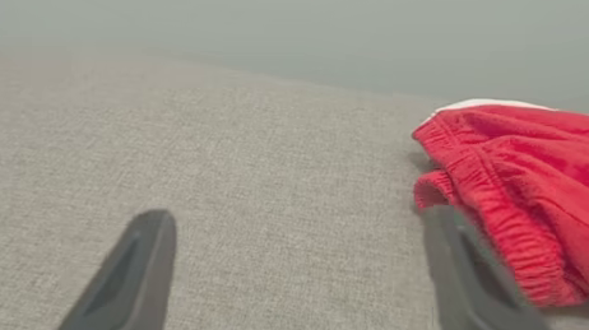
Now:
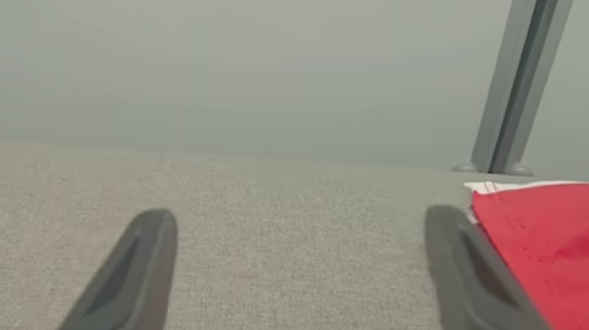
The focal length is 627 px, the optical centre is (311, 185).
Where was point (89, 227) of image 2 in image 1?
[300, 167]
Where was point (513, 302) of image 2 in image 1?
on the gripper
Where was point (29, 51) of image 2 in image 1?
out of view
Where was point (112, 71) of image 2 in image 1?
out of view
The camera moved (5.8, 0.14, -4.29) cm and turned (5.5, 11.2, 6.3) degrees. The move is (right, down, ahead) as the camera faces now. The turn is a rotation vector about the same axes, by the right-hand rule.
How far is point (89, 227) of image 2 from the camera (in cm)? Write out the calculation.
Match in image 1: (300, 167)
Lens distortion: small
Corrected for the turn = (300, 167) rotated by (-5.5, -11.2, -6.3) degrees = (177, 236)
Shift in x = 177 - 89 = 88 px
Pixels from centre = 177 - 311 = -134 px
Depth = (focal length × move right - pixels from centre × move ahead) / shift = (627 × 5.8 - (-134) × (-4.29)) / 88 = (3636.6 - 574.86) / 88 = 3061.74 / 88 = 34.8 cm
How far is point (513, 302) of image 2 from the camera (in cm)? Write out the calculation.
Match in image 1: it moves with the camera, so can't triangulate
Estimated depth ≈ 8.3 cm
